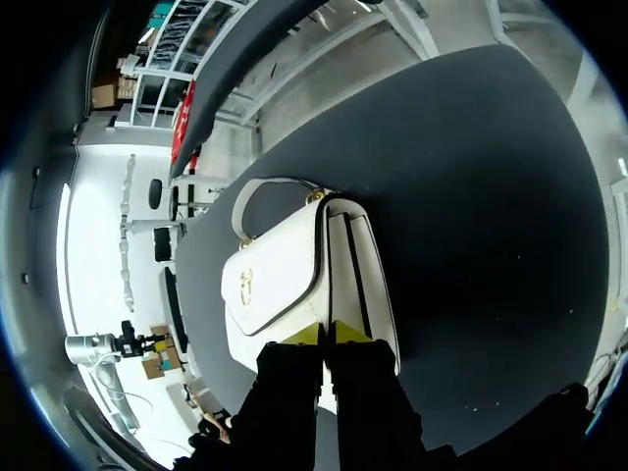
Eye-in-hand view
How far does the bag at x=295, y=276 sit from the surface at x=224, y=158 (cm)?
248.3cm

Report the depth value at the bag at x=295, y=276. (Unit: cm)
13.6cm

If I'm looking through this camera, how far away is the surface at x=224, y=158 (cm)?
207.5cm

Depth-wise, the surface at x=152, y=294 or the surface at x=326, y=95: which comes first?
the surface at x=326, y=95

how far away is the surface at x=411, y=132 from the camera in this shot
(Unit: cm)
13.9cm

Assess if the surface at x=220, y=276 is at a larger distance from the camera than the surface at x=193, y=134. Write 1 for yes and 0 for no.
0

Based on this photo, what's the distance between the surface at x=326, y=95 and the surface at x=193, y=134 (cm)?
91.7cm

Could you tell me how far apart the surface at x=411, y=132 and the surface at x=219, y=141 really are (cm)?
285.9cm

